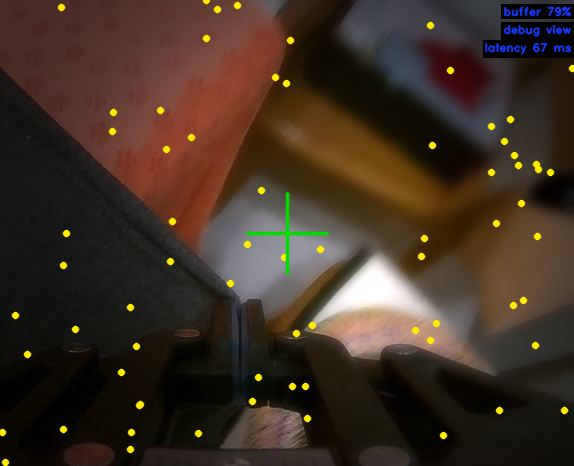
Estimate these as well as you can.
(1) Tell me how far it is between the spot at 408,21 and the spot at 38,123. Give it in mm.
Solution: 670 mm
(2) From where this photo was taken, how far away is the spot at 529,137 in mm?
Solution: 753 mm
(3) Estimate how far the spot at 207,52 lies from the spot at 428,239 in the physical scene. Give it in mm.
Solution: 608 mm
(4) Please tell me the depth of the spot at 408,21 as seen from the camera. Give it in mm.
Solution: 724 mm
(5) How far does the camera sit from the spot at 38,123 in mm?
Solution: 198 mm
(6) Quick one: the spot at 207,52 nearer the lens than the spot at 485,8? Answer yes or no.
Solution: yes
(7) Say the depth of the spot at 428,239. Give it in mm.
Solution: 791 mm
